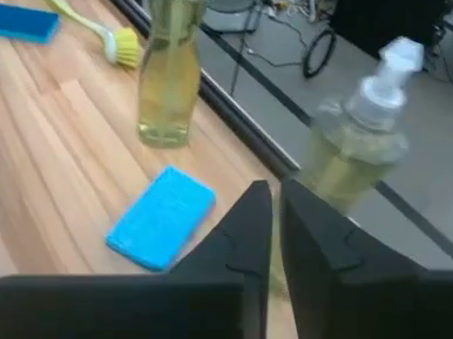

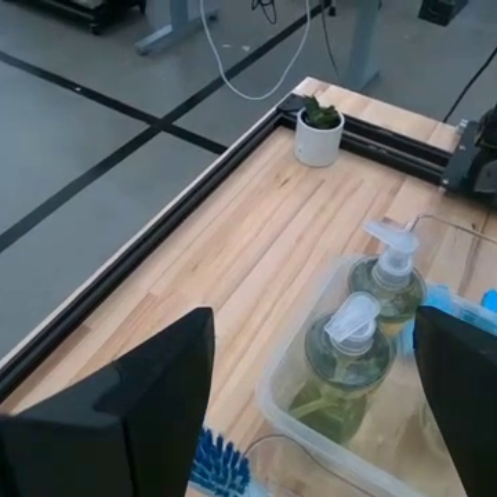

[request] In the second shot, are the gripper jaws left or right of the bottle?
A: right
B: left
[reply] B: left
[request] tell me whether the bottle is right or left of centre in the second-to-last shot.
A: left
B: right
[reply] B: right
